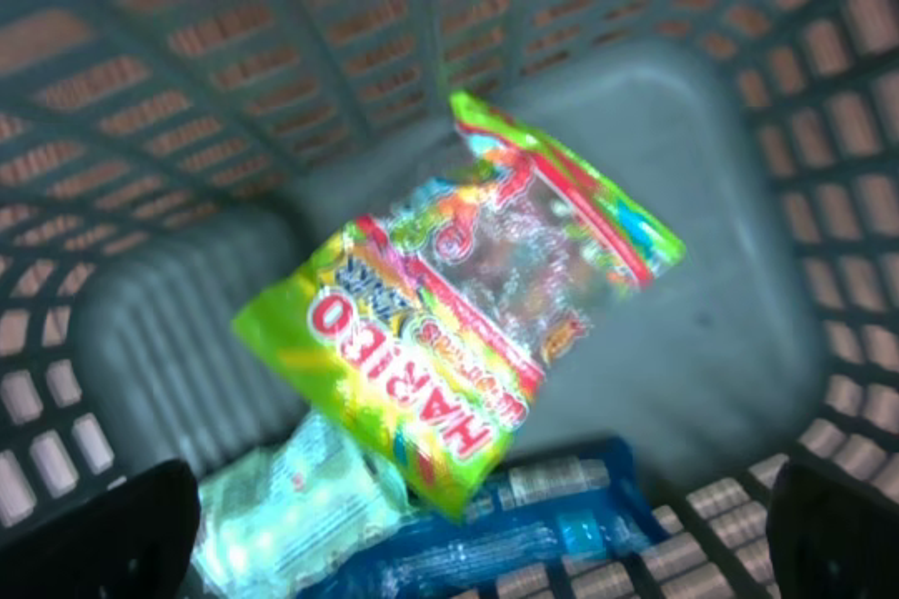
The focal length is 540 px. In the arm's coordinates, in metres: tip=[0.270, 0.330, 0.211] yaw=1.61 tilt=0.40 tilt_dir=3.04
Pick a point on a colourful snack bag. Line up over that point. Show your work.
Colourful snack bag: at (415, 326)
Going straight down, the gripper lands at: (451, 352)
Error right in the picture: about -0.018 m
Error up in the picture: about 0.013 m
Picture right, in the arm's axes = (cos(yaw), sin(yaw)) = (cos(1.61), sin(1.61)) = (-0.039, 0.999)
Picture up, in the arm's axes = (-sin(yaw), cos(yaw)) = (-0.999, -0.039)
Move = error right * picture right + error up * picture up = -0.018 * (-0.039, 0.999) + 0.013 * (-0.999, -0.039) = (-0.012, -0.018) m
New position = tip + move = (0.270, 0.330) + (-0.012, -0.018) = (0.258, 0.312) m
Length of the move = sqrt((-0.012)^2 + (-0.018)^2) = 0.022 m
Lined up already (within 0.02 m)? 0.022 >= 0.02, so no
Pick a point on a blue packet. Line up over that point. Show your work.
Blue packet: at (560, 508)
Going straight down, the gripper lands at: (451, 352)
Error right in the picture: about 0.052 m
Error up in the picture: about -0.075 m
Picture right, in the arm's axes = (cos(yaw), sin(yaw)) = (cos(1.61), sin(1.61)) = (-0.039, 0.999)
Picture up, in the arm's axes = (-sin(yaw), cos(yaw)) = (-0.999, -0.039)
Move = error right * picture right + error up * picture up = 0.052 * (-0.039, 0.999) + (-0.075) * (-0.999, -0.039) = (0.073, 0.055) m
New position = tip + move = (0.270, 0.330) + (0.073, 0.055) = (0.343, 0.385) m
Length of the move = sqrt(0.073^2 + 0.055^2) = 0.091 m
Lined up already (within 0.02 m)? 0.091 >= 0.02, so no
